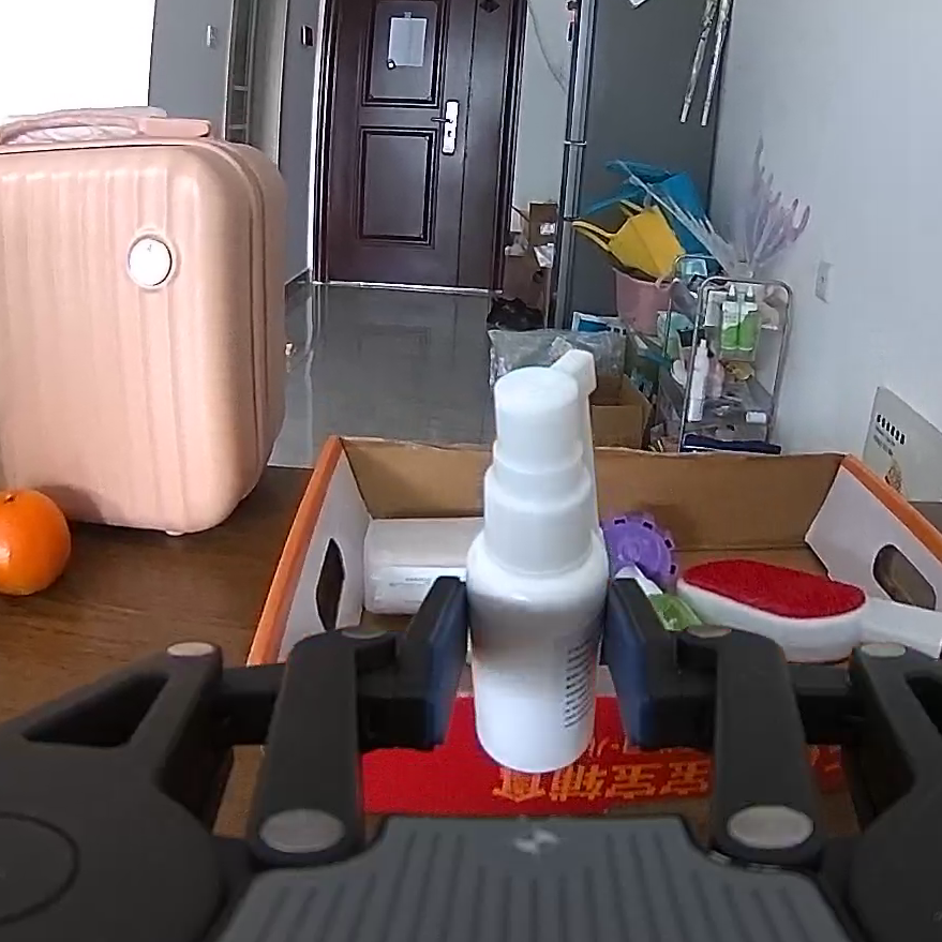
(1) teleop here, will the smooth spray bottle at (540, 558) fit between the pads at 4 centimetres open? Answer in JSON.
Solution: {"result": true}
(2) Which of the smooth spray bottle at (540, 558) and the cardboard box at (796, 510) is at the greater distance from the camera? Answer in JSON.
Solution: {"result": "cardboard box"}
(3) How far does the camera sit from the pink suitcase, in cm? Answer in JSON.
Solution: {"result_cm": 38.0}
